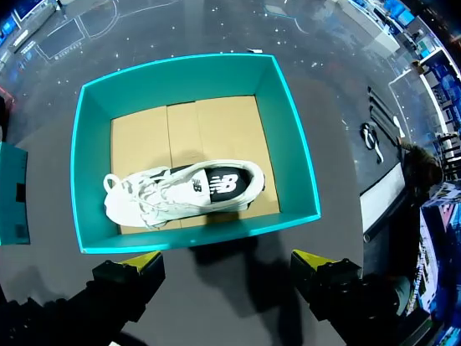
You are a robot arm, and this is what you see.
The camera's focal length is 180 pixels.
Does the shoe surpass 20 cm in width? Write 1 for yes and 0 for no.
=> 0
